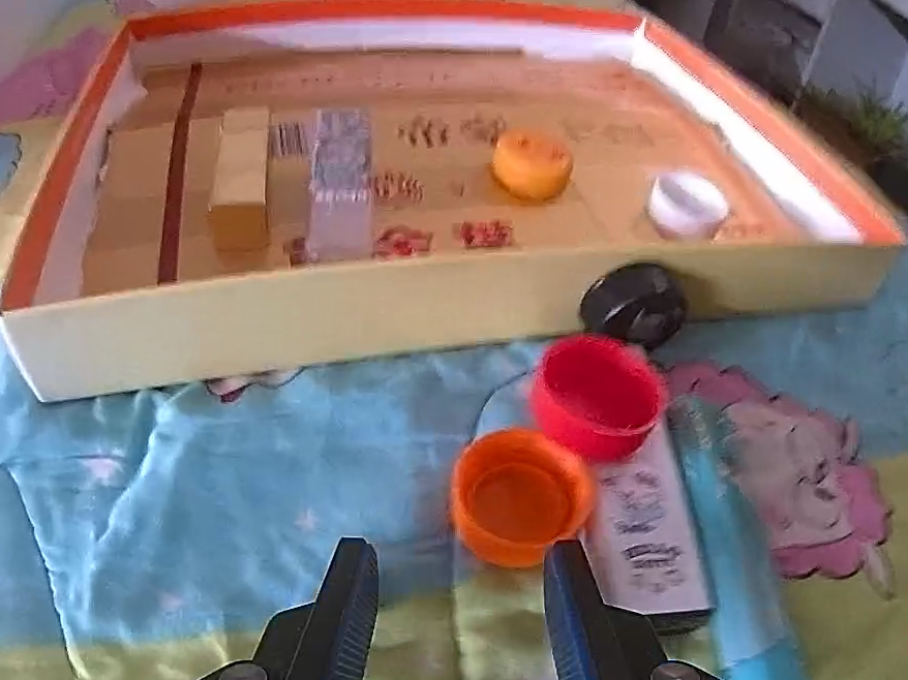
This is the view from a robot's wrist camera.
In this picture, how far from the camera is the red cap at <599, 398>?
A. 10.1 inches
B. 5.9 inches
B
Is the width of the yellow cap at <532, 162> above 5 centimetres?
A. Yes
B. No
B
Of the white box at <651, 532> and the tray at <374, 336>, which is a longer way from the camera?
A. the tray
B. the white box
A
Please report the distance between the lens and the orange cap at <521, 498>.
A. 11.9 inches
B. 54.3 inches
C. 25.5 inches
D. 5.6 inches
D
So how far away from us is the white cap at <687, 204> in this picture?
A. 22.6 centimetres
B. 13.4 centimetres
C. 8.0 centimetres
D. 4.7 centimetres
A
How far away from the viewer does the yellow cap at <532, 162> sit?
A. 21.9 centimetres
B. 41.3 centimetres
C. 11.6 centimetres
A
